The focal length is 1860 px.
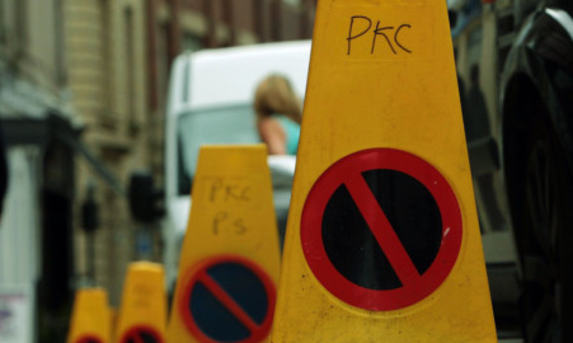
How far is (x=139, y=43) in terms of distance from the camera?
3688cm

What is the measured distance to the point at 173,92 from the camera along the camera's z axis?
15185 millimetres

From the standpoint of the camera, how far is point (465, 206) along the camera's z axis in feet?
15.0

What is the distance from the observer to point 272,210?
23.0 feet

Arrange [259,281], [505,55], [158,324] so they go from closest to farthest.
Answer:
[505,55] → [259,281] → [158,324]

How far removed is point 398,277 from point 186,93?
1054 cm

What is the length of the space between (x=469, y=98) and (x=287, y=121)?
4627 millimetres

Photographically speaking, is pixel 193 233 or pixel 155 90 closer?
pixel 193 233

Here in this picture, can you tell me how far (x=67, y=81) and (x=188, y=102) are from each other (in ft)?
57.9

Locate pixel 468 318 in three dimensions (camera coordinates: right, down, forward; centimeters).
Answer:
(44, 36, 452)

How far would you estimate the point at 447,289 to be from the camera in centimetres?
453

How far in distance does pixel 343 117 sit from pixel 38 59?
25.7 m

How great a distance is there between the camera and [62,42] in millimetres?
31755

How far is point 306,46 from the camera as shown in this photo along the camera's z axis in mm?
14617

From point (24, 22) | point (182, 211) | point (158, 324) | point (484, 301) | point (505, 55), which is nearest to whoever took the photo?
point (484, 301)

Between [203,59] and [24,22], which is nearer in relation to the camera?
[203,59]

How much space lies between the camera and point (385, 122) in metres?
4.61

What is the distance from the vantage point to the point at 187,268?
276 inches

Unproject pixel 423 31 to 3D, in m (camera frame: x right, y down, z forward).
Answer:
(0.34, -0.35, 4.66)

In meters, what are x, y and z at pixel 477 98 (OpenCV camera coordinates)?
(0.61, -0.23, 5.95)

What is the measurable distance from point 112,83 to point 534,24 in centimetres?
3035

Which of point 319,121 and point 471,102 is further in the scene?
point 471,102

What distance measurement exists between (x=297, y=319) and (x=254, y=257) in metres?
2.50
